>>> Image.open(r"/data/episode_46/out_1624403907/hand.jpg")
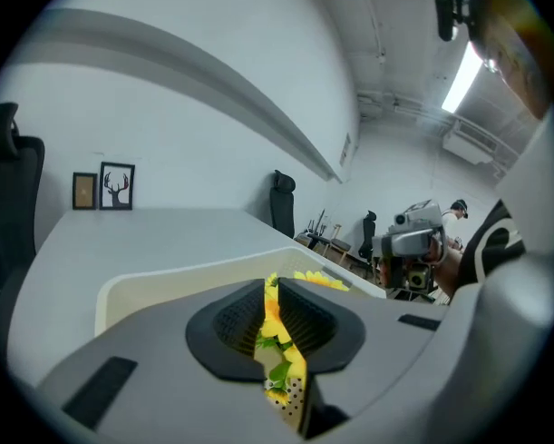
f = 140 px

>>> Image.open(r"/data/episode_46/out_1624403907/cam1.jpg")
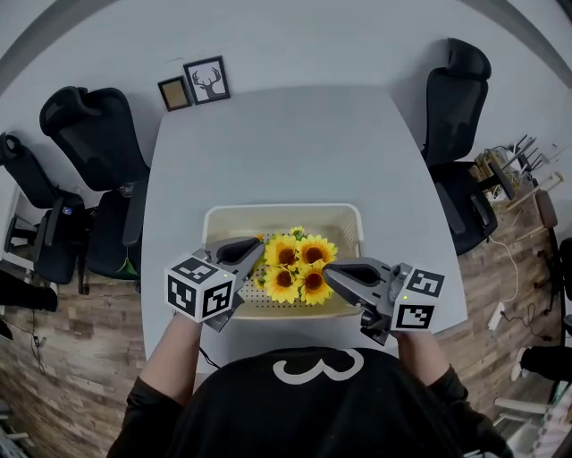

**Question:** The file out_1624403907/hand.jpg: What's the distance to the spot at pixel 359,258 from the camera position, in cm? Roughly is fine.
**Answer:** It's roughly 247cm from the lens.

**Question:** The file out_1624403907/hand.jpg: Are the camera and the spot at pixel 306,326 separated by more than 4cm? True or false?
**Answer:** True.

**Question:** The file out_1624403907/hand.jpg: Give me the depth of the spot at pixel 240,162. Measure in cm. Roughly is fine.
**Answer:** I'd estimate 82cm.

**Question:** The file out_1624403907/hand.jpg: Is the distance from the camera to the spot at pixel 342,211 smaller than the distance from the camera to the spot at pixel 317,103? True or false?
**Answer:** False.

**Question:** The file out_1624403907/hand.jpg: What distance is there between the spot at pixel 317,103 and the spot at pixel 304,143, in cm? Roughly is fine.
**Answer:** About 39cm.

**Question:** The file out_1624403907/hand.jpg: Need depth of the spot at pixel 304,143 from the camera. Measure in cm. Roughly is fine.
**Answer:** Approximately 116cm.

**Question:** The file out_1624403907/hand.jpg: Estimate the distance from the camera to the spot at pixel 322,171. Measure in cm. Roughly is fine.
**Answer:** I'd estimate 190cm.

